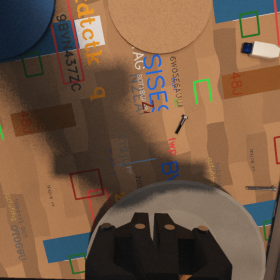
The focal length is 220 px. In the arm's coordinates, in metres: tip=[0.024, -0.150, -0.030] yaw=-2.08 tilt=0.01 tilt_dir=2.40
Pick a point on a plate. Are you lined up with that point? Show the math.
Plate: at (195, 212)
Where the gripper would land: (145, 189)
Gap right in the picture ≈ 0.047 m
Gap up in the picture ≈ -0.027 m
Picture right, in the arm's axes = (cos(yaw), sin(yaw)) = (cos(-2.08), sin(-2.08)) = (-0.487, -0.873)
Picture up, in the arm's axes = (-sin(yaw), cos(yaw)) = (0.873, -0.487)
Move = gap right * picture right + gap up * picture up = 0.047 * (-0.487, -0.873) + (-0.027) * (0.873, -0.487) = (-0.046, -0.028) m
Target = tip + move = (0.024, -0.150) + (-0.046, -0.028) = (-0.022, -0.178) m
Length of the move = sqrt((-0.046)^2 + (-0.028)^2) = 0.054 m
Lined up (within 0.02 m)? 0.054 >= 0.02, so no
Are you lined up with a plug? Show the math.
Plug: at (261, 50)
Where the gripper would land: (145, 189)
Gap right in the picture ≈ 0.091 m
Gap up in the picture ≈ 0.117 m
Picture right, in the arm's axes = (cos(yaw), sin(yaw)) = (cos(-2.08), sin(-2.08)) = (-0.487, -0.873)
Picture up, in the arm's axes = (-sin(yaw), cos(yaw)) = (0.873, -0.487)
Move = gap right * picture right + gap up * picture up = 0.091 * (-0.487, -0.873) + 0.117 * (0.873, -0.487) = (0.058, -0.136) m
Target = tip + move = (0.024, -0.150) + (0.058, -0.136) = (0.082, -0.286) m
Length of the move = sqrt(0.058^2 + (-0.136)^2) = 0.148 m
Lined up (within 0.02 m)? 0.148 >= 0.02, so no
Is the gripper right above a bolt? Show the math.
Bolt: at (181, 123)
Where the gripper would land: (145, 189)
Gap right in the picture ≈ 0.030 m
Gap up in the picture ≈ 0.055 m
Picture right, in the arm's axes = (cos(yaw), sin(yaw)) = (cos(-2.08), sin(-2.08)) = (-0.487, -0.873)
Picture up, in the arm's axes = (-sin(yaw), cos(yaw)) = (0.873, -0.487)
Move = gap right * picture right + gap up * picture up = 0.030 * (-0.487, -0.873) + 0.055 * (0.873, -0.487) = (0.033, -0.053) m
Target = tip + move = (0.024, -0.150) + (0.033, -0.053) = (0.057, -0.203) m
Length of the move = sqrt(0.033^2 + (-0.053)^2) = 0.062 m
Lined up (within 0.02 m)? 0.062 >= 0.02, so no
